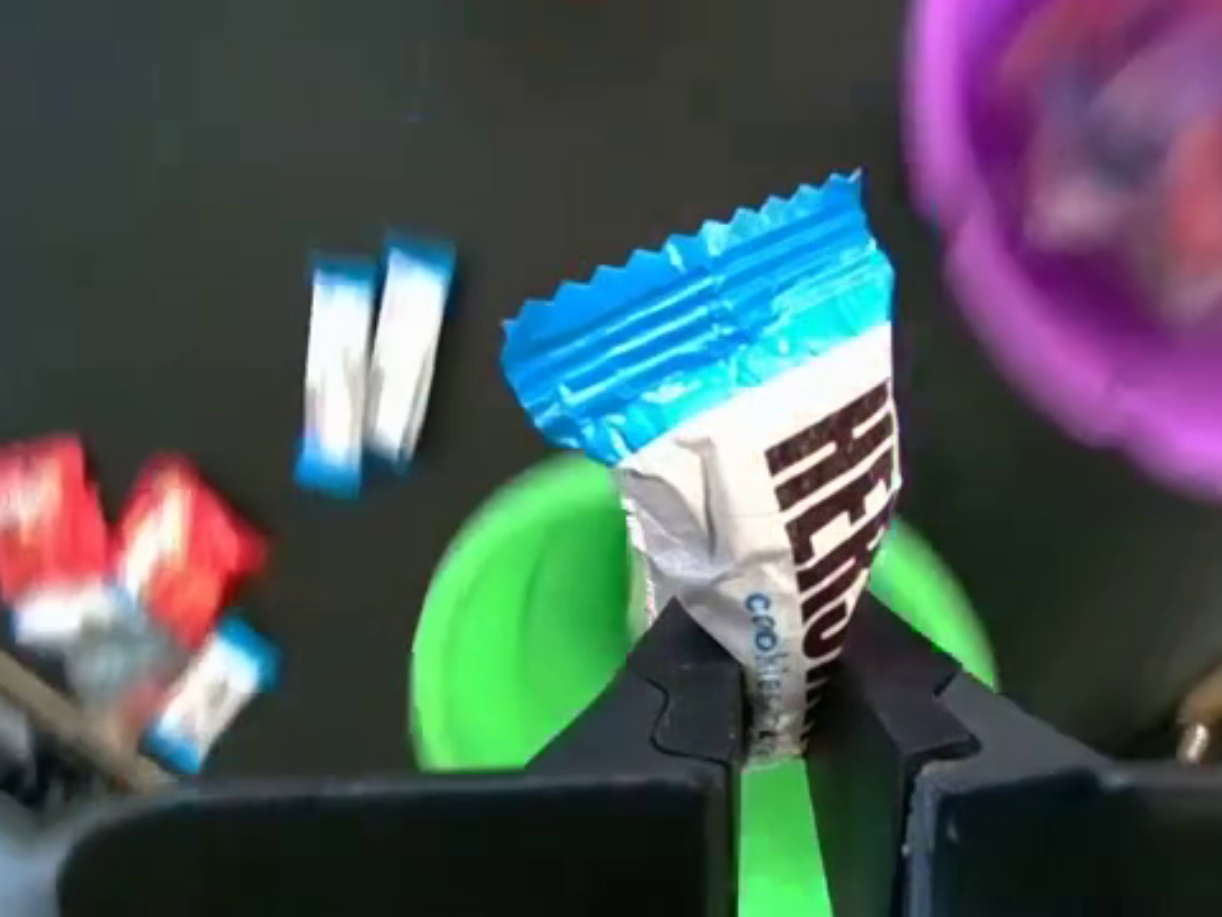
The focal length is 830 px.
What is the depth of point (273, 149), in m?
0.354
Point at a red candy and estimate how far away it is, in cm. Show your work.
Location: (34, 495)
Endpoints: (18, 444), (59, 583)
Apparent size = sqrt((59 - 18)**2 + (583 - 444)**2) = 145 px
Actual size ~ 7.7 cm
Depth = focal length * actual size / apparent size = 830 * 7.7 / 145 = 44.1 cm
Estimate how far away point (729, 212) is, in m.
0.318
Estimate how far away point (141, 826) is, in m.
0.035
